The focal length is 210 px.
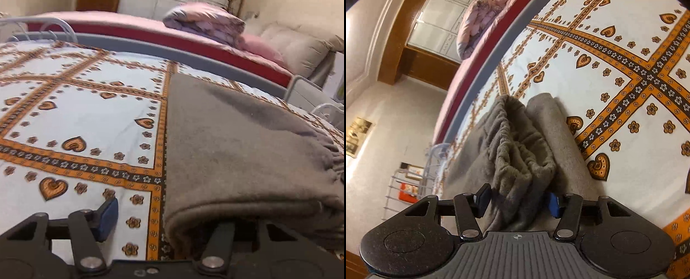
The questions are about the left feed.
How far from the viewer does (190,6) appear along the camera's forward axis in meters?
1.252

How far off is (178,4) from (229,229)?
392.1cm

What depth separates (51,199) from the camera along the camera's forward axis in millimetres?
137

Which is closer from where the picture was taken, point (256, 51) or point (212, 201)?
point (212, 201)

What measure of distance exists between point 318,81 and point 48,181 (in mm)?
1595

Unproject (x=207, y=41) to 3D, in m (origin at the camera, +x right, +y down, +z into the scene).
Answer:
(0.217, -0.583, 1.116)

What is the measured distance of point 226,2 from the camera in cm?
301.4

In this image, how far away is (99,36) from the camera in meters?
1.016

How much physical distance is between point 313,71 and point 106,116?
1.521m

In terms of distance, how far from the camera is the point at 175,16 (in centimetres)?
115.7

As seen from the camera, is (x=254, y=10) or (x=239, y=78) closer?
(x=239, y=78)

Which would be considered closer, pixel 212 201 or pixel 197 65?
pixel 212 201

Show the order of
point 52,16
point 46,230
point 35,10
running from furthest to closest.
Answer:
point 35,10 > point 52,16 > point 46,230

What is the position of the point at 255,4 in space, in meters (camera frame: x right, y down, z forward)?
(1.369, -2.169, 2.580)

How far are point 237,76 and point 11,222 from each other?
1.241 meters

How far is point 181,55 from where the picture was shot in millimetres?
1087

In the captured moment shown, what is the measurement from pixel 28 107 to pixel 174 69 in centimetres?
40.6

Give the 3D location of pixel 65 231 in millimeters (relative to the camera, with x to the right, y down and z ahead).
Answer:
(-50, 44, 82)

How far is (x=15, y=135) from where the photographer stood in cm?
17.9

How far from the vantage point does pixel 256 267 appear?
0.173 ft

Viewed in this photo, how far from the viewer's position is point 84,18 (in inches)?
42.43

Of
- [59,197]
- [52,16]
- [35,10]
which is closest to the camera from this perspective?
[59,197]

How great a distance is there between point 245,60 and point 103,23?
0.870 metres
